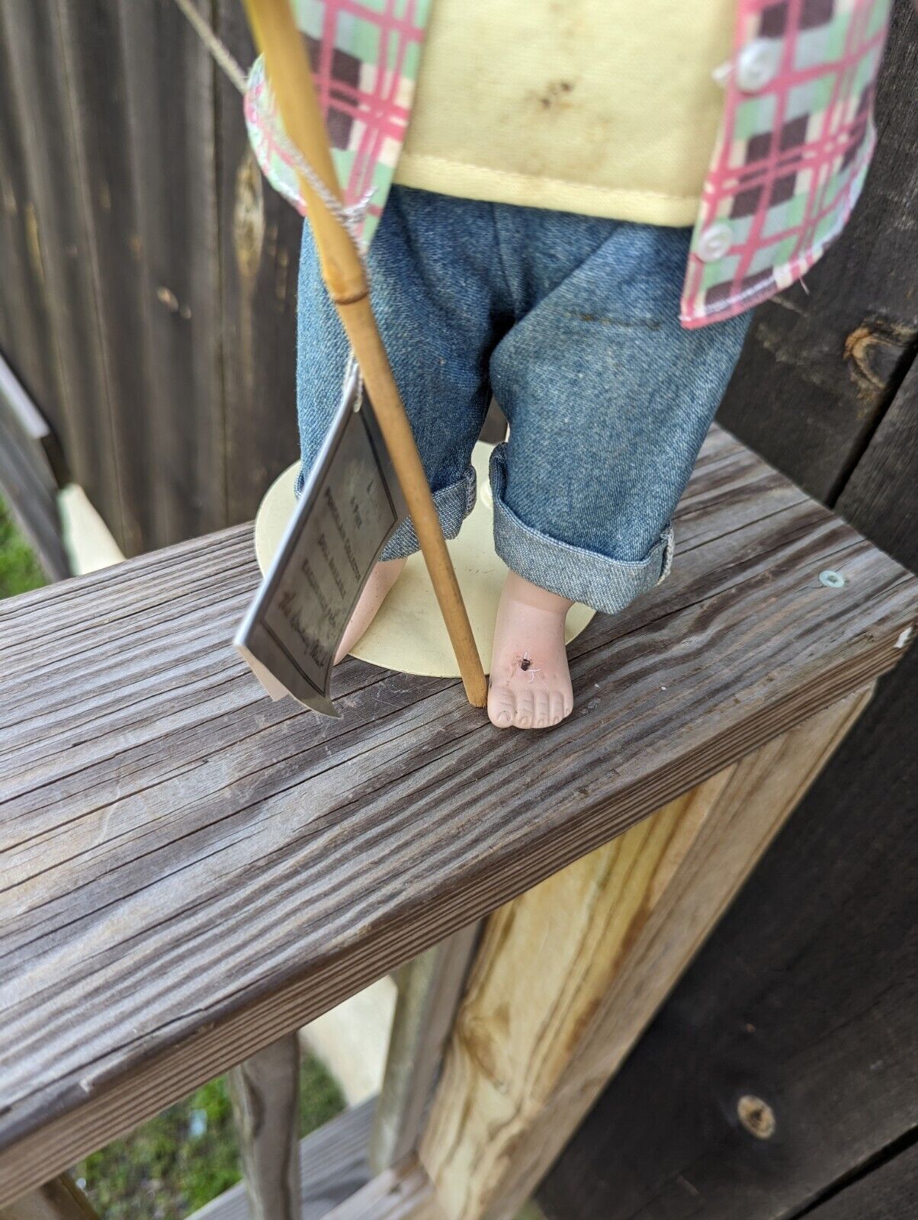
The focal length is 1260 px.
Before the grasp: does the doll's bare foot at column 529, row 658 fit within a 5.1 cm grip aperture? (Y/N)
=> Y.
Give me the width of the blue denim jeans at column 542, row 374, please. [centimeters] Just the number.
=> 12.8
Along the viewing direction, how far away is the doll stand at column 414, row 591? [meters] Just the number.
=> 0.418
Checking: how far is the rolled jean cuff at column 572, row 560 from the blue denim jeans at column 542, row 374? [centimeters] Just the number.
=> 5.9
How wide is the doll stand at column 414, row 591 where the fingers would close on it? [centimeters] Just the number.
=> 11.1
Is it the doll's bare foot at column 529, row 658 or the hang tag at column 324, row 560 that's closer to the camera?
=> hang tag
